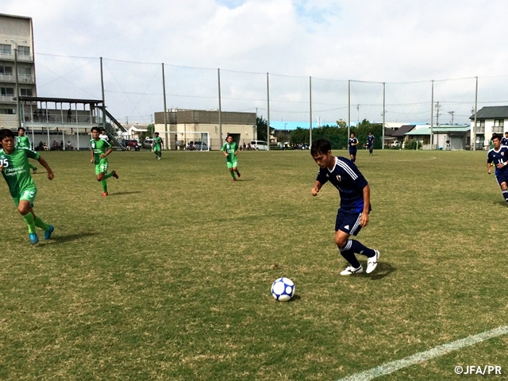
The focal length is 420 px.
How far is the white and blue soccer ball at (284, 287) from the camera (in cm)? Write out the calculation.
Endpoints: (282, 277), (282, 301)
Physical size: about 25.7 cm
Size in pixels = 301 - 277 = 24 px
Depth = focal length * physical size / size in pixels = 420 * 25.7 / 24 = 449.8 cm
